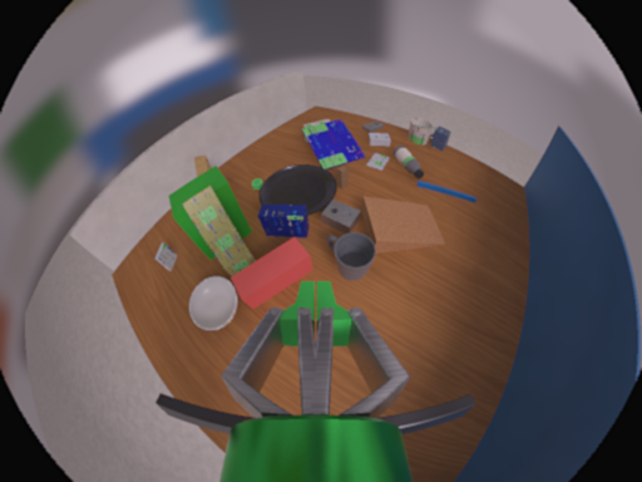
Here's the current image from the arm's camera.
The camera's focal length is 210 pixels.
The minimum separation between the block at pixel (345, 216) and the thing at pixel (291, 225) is 3.2cm.
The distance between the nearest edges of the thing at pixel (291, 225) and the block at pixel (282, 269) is 4.0cm.
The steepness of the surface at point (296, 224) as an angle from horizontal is 89°.
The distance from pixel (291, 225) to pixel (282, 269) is 11.5cm.
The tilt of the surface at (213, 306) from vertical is 90°.
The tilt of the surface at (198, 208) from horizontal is 60°.
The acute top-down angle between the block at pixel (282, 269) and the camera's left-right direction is 36°.
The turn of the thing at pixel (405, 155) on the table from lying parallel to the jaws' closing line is 76°.
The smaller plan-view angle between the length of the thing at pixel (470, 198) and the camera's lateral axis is 18°.
